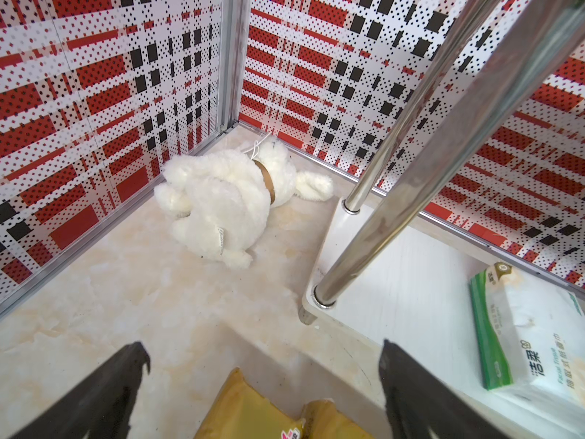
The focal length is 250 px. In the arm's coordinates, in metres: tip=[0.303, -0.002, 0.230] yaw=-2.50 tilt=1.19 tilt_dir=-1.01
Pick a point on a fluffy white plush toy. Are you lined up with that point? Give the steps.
Fluffy white plush toy: pixel (221, 191)
Going straight down, the gripper lands at: (222, 403)
Gap right in the image ≈ -0.023 m
Gap up in the image ≈ 0.193 m
Image right, in the arm's axes = (cos(yaw), sin(yaw)) = (cos(-2.50), sin(-2.50)) = (-0.801, -0.598)
Image up, in the arm's axes = (-sin(yaw), cos(yaw)) = (0.598, -0.801)
Move = gap right · image right + gap up · image up = -0.023 · (-0.801, -0.598) + 0.193 · (0.598, -0.801) = (0.134, -0.141) m
New position = tip + move = (0.303, -0.002) + (0.134, -0.141) = (0.437, -0.143) m
Length of the move = √(0.134² + (-0.141)²) = 0.195 m
Lined up (within 0.02 m)? 0.195 ≥ 0.02, so no
